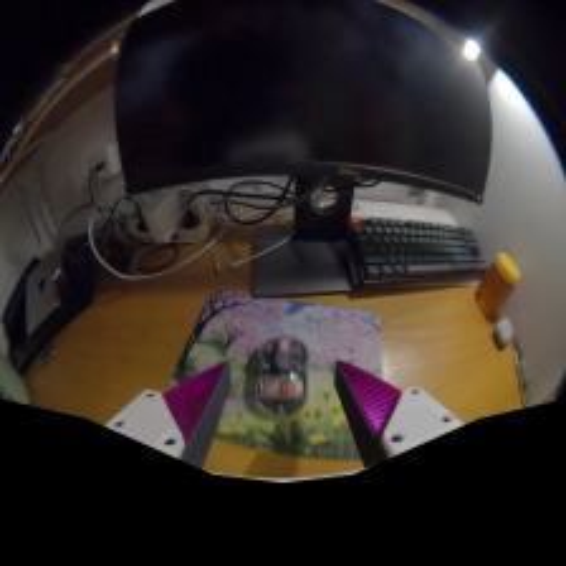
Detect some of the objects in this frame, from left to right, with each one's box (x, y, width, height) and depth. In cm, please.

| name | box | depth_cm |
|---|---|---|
| small white object | [106, 389, 78, 68] | 7.1 |
| small white object | [142, 190, 37, 53] | 35.5 |
| floral mouse pad | [169, 291, 213, 169] | 23.2 |
| black computer mouse | [255, 336, 53, 78] | 21.4 |
| black keyboard | [351, 217, 137, 66] | 33.0 |
| small white object | [382, 387, 80, 70] | 7.0 |

